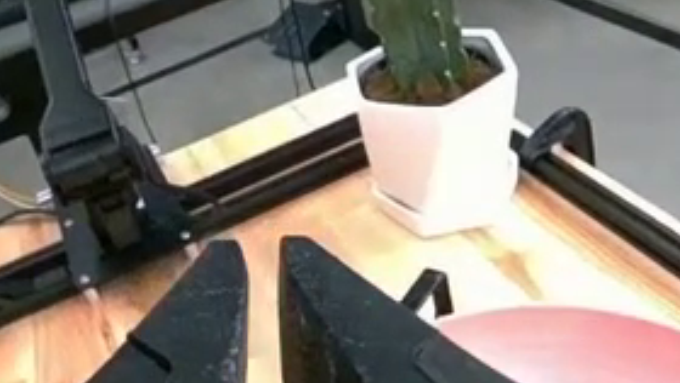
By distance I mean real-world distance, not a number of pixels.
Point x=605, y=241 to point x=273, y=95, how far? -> 7.4 feet or so.
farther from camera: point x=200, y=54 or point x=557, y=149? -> Point x=200, y=54 is the more distant one.
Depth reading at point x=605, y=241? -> It's about 2.3 feet away.
